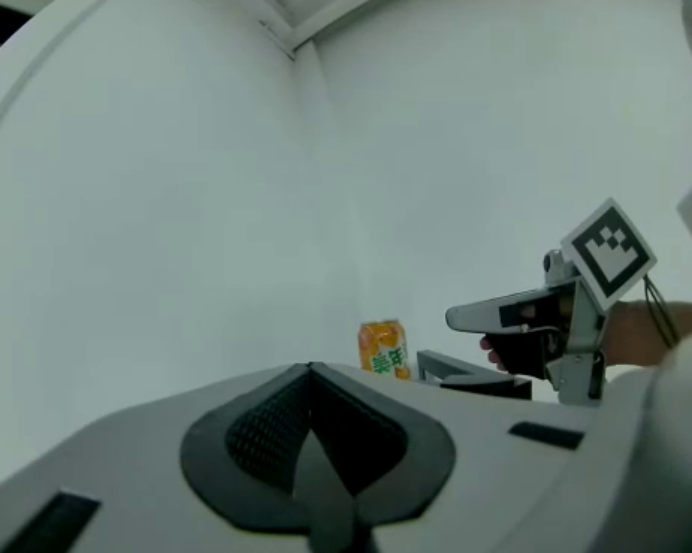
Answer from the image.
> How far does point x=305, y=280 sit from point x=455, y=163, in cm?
62.0
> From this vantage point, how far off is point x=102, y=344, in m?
0.221
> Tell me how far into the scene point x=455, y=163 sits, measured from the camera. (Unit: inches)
26.3
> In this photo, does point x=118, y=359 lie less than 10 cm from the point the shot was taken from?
Nope
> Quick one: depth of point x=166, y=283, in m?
0.332
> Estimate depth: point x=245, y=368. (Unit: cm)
46.0
